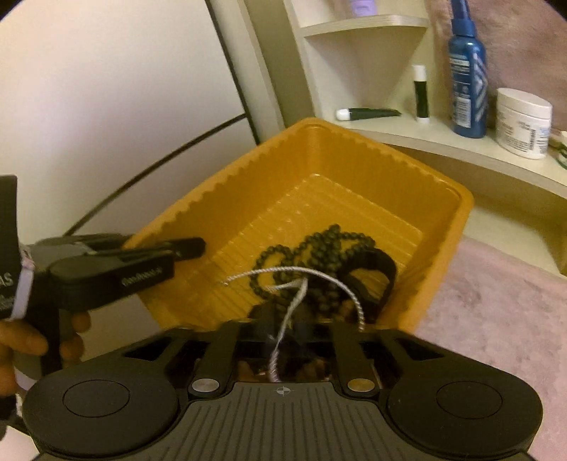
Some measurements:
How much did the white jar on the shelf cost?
Can't tell from the photo.
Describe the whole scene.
A yellow-orange plastic bin, tilted and holding dark beaded items and a pale twisted cord, sits in the middle of the view. Behind it is a light-coloured shelf with a blue bottle, a white jar and a few small tubes. A black gripper fills the bottom of the photo, and part of a hand with another black device shows at the left.
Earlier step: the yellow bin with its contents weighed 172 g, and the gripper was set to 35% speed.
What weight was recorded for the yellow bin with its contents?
The recorded weight was 172 g.
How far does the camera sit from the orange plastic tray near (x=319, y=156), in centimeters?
Approximately 31.9cm
